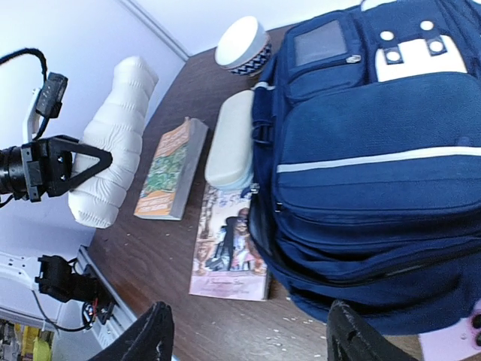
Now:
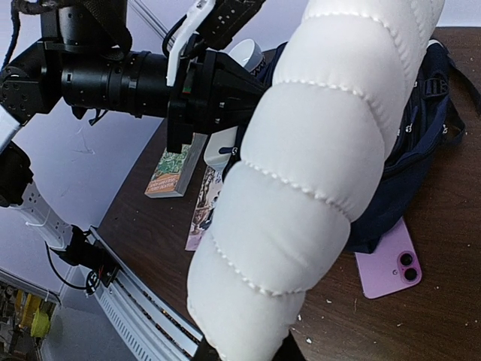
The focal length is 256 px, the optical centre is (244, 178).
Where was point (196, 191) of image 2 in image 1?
[196, 215]
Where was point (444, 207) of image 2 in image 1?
out of view
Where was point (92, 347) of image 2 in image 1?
out of view
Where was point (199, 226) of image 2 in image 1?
[204, 264]
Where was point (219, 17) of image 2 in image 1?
moved
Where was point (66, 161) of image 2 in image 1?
hidden
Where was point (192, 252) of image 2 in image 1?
[199, 297]
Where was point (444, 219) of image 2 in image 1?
out of view
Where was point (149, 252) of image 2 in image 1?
[147, 289]
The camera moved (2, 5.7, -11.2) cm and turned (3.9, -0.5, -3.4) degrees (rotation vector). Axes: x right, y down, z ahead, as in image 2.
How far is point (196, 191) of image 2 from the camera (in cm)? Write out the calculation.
Same point in image 1: (196, 215)
Lens distortion: small
With the camera's turn undone = (196, 215) rotated by (-3.9, 0.5, 3.4) degrees = (195, 230)
Shift in y = 230 - 191 = 39 px
Pixels from centre = 230 - 178 = 52 px
Depth = (focal length * move down - pixels from centre * move ahead) / shift = (256 * 5.7 - 52 * (-11.2)) / 39 = (1459.2 - (-582.4)) / 39 = 2041.6 / 39 = 52.3 cm
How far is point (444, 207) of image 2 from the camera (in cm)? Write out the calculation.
Same point in image 1: out of view, so can't triangulate
Depth by eye ≈ 24.0 cm
